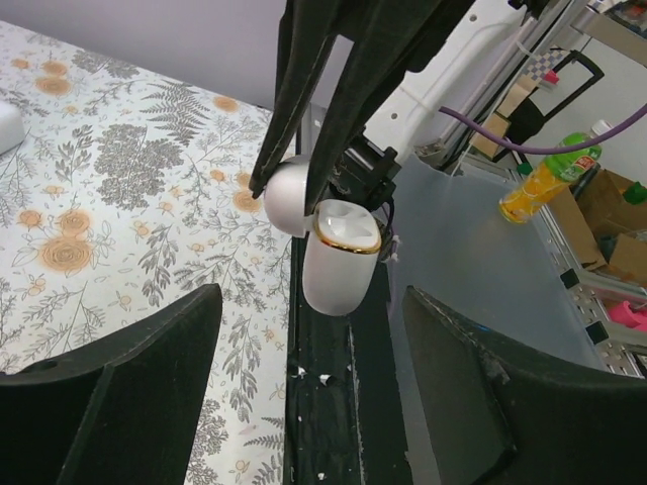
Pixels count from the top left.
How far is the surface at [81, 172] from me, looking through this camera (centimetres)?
45.8 cm
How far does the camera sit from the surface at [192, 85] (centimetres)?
64.9 cm
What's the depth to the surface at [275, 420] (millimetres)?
368 mm
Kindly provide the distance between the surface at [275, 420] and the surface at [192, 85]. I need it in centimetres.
53.7 cm
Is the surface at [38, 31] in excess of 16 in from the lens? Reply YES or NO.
YES
